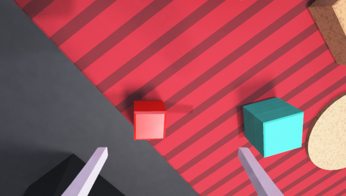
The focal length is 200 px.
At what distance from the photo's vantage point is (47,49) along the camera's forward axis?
0.887 metres

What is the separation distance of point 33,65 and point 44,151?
46.0 centimetres

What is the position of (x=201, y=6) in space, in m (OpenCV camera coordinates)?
(0.021, -0.067, 0.146)

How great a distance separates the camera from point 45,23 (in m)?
0.133

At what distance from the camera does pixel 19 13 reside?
821mm

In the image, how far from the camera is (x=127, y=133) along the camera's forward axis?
1.103 m

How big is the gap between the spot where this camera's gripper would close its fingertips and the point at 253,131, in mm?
88

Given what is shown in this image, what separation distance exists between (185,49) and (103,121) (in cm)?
98.5

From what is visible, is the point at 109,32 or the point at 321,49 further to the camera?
the point at 321,49

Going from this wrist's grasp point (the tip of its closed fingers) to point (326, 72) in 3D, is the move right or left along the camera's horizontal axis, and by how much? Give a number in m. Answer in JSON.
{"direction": "right", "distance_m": 0.142}

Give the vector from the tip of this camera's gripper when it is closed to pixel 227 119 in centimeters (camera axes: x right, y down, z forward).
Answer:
(5.0, -1.2, 6.7)

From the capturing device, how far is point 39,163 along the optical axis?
3.539 feet

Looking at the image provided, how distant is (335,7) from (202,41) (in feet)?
0.310

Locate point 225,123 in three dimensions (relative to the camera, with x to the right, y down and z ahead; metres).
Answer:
(0.049, 0.024, 0.187)

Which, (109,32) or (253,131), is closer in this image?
(109,32)

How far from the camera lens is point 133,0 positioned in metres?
0.137

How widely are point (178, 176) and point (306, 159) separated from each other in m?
1.144

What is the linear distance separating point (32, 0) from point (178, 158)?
6.51 inches

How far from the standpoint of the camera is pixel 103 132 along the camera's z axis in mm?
1077

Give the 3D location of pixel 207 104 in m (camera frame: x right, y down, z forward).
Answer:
(0.030, 0.006, 0.176)

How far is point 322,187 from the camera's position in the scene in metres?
0.245

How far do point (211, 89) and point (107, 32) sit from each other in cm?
9.3

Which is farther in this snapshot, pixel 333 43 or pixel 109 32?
pixel 333 43

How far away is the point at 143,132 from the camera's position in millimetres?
149
